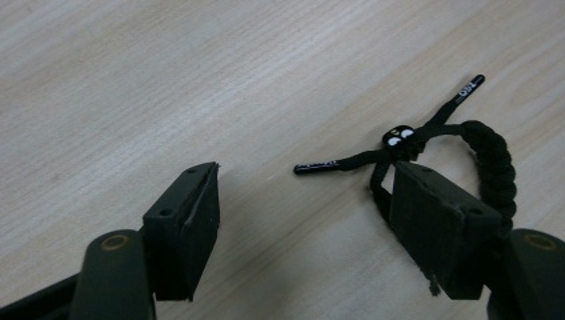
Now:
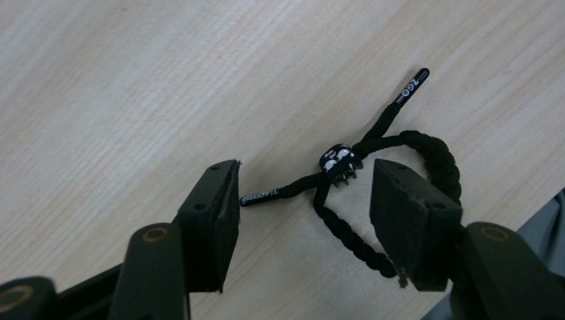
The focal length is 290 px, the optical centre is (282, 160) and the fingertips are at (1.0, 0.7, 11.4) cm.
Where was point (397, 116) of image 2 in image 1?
[453, 114]
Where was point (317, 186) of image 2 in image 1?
[377, 162]
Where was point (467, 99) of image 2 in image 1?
[514, 112]
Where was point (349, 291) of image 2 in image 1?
[392, 291]
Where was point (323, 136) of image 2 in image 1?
[383, 120]
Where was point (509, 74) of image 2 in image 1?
[551, 97]
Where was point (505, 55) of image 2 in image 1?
[548, 80]
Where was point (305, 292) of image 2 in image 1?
[346, 285]
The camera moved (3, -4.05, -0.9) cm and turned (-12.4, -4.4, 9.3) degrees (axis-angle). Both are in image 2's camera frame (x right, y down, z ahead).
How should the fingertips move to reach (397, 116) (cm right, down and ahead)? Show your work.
Same point in image 1: (453, 114)
Lens distortion: small
Corrected for the turn = (453, 114) rotated by (12.4, 4.4, -9.3) degrees = (482, 9)
Shift in y = 9 - 116 = -107 px
Pixels from centre = 9 - 160 = -151 px
Depth = (focal length * move down - pixels from centre * move ahead) / shift = (290 * (-4.05) - (-151) * (-0.9)) / (-107) = (-1174.5 - 135.9) / (-107) = -1310.4 / (-107) = 12.2 cm
Right of the camera = (x - centre x) * depth / focal length = (397 - 282) * 12.2 / 290 = 4.8 cm
Down from the camera = (y - centre y) * depth / focal length = (116 - 160) * 12.2 / 290 = -1.9 cm
From the fingertips = (right, down, depth) - fingertips = (4.8, -1.9, 12.2) - (1.0, 0.7, 11.4) = (3.8, -2.6, 0.8) cm
Between the fingers? no
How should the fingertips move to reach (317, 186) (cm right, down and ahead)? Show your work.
Same point in image 1: (377, 162)
Lens distortion: small
Corrected for the turn = (377, 162) rotated by (12.4, 4.4, -9.3) degrees = (399, 79)
Shift in y = 79 - 186 = -107 px
Pixels from centre = 79 - 160 = -81 px
Depth = (focal length * move down - pixels from centre * move ahead) / shift = (290 * (-4.05) - (-81) * (-0.9)) / (-107) = (-1174.5 - 72.9) / (-107) = -1247.4 / (-107) = 11.7 cm
Right of the camera = (x - centre x) * depth / focal length = (317 - 282) * 11.7 / 290 = 1.4 cm
Down from the camera = (y - centre y) * depth / focal length = (186 - 160) * 11.7 / 290 = 1.0 cm
From the fingertips = (right, down, depth) - fingertips = (1.4, 1.0, 11.7) - (1.0, 0.7, 11.4) = (0.4, 0.3, 0.3) cm
Between the fingers? yes
